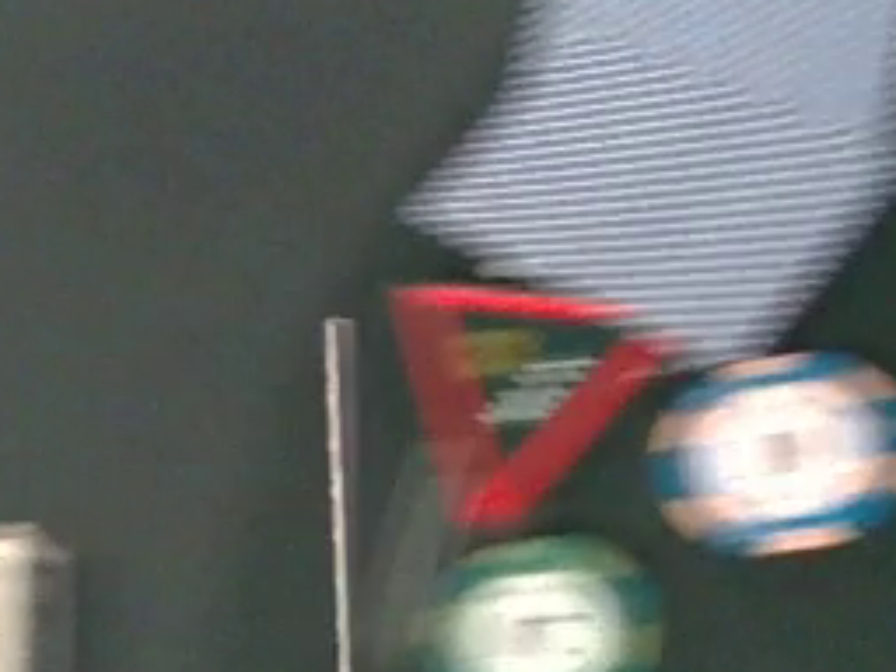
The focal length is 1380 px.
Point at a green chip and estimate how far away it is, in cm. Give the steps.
Position in the image: (547, 624)
Edges: (428, 635), (659, 635)
Size in the image = 659 − 428 = 231 px
Real size ≈ 4.9 cm
Depth = focal length × real size / size in the image = 1380 × 4.9 / 231 = 29.3 cm
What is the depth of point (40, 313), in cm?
38.1
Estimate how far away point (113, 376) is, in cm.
36.3
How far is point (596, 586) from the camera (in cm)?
28.0
